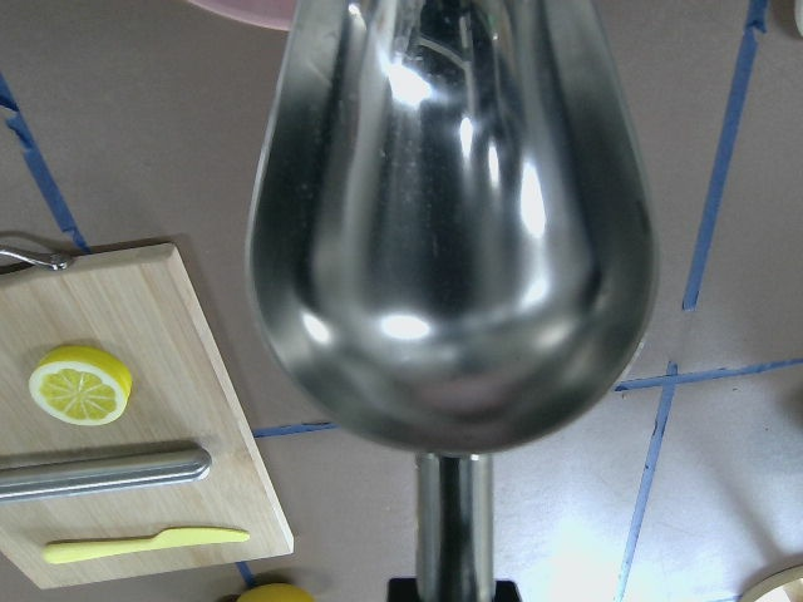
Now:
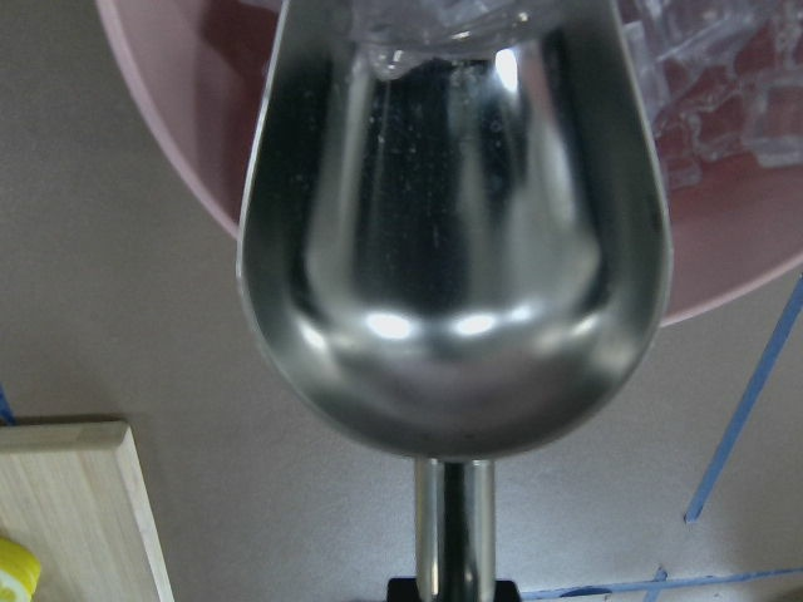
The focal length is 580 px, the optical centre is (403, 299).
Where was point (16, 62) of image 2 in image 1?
out of view
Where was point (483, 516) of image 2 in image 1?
moved
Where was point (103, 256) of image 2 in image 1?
[126, 90]
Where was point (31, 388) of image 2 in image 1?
[96, 218]
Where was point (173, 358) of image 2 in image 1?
[197, 178]
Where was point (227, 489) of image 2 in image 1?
hidden
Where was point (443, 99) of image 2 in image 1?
moved
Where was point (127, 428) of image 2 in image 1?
[174, 247]
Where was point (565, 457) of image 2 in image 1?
hidden
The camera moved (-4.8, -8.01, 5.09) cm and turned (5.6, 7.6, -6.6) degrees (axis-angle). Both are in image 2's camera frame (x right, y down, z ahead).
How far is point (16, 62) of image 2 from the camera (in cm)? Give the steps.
Same point in image 1: out of view, so can't triangulate
Estimated depth ≈ 19.8 cm
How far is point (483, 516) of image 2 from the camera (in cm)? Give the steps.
Same point in image 1: it moved, so can't triangulate
Estimated depth ≈ 11.6 cm
